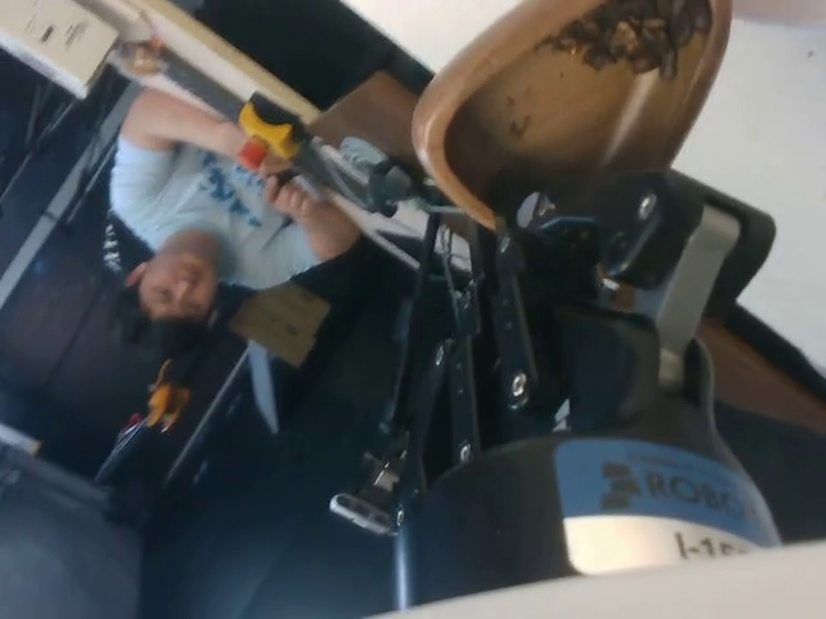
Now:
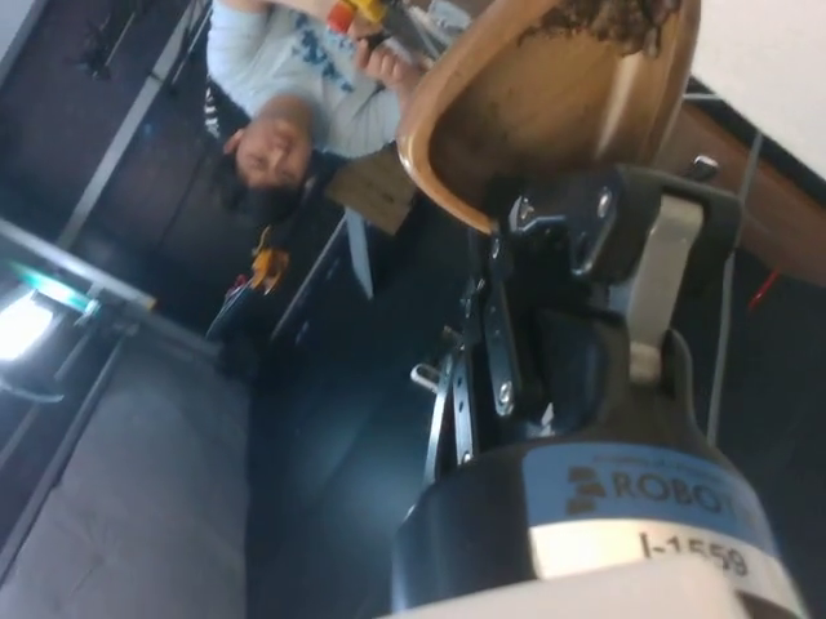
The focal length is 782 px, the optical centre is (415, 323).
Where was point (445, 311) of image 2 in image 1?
[361, 442]
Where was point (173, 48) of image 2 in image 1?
[70, 188]
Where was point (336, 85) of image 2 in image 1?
[243, 220]
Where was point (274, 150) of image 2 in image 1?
[179, 282]
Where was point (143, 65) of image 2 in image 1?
[37, 204]
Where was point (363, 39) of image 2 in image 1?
[272, 176]
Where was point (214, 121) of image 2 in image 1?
[115, 256]
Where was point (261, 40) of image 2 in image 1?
[167, 177]
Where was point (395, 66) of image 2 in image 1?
[304, 201]
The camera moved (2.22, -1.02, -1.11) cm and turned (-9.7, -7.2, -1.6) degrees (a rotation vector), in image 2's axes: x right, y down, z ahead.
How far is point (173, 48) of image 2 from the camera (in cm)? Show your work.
In image 1: (70, 188)
Lens distortion: small
With the camera's turn undone = (70, 188) rotated by (9.7, 7.2, 1.6) degrees = (175, 47)
Parallax in x = 175 - 173 = 2 px, too small to triangulate
Depth by eye ~ 468.4 cm
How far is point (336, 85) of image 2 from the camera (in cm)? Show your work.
In image 1: (243, 220)
Lens distortion: small
With the camera's turn undone = (243, 220) rotated by (9.7, 7.2, 1.6) degrees = (344, 81)
Parallax in x = 344 - 336 = 8 px, too small to triangulate
Depth by eye ~ 181.9 cm
